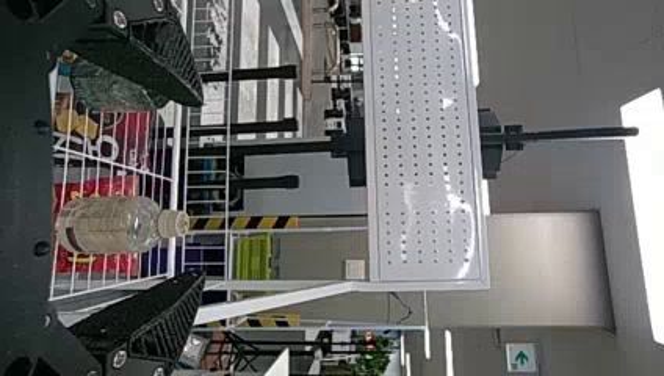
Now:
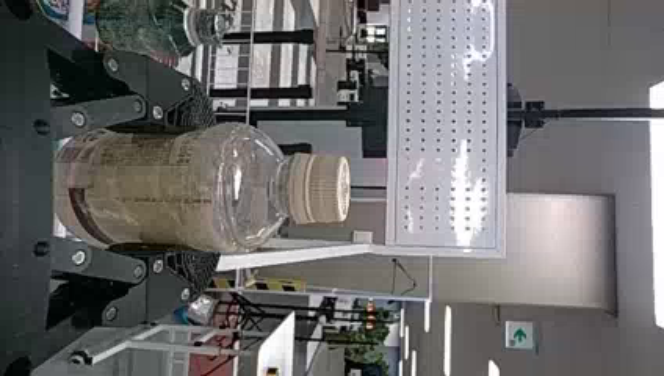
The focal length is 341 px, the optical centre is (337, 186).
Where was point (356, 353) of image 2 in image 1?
out of view
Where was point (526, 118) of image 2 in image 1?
[507, 141]
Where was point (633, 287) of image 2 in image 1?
[627, 303]
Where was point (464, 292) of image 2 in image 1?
[460, 317]
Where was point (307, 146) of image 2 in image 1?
[294, 177]
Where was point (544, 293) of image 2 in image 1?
[540, 314]
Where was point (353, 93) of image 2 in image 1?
[340, 121]
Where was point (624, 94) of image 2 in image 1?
[600, 112]
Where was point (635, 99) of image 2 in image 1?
[608, 118]
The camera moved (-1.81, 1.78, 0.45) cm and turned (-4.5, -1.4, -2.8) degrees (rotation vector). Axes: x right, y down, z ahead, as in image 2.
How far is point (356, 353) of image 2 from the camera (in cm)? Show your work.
In image 1: out of view, so can't triangulate
Estimated depth: about 473.2 cm
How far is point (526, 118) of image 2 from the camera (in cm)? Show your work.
In image 1: (507, 141)
Lens distortion: small
Corrected for the turn = (507, 141) rotated by (4.5, 1.4, 2.8) degrees = (523, 121)
Parallax in x = 523 - 526 = -3 px, too small to triangulate
Estimated depth: about 141.2 cm
